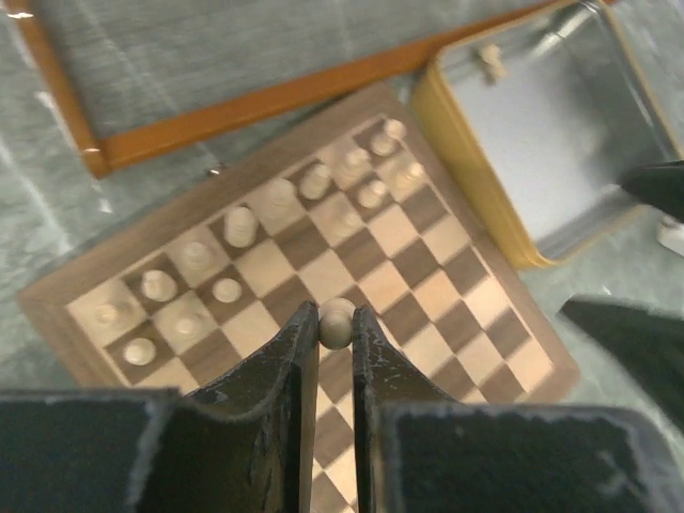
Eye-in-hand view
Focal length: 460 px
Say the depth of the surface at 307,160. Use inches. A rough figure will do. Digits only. 13
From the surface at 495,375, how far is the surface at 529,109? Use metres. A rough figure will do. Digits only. 0.24
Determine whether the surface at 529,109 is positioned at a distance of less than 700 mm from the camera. yes
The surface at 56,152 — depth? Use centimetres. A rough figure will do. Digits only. 31
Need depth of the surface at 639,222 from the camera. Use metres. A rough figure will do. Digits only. 0.43
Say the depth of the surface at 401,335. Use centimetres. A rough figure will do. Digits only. 33
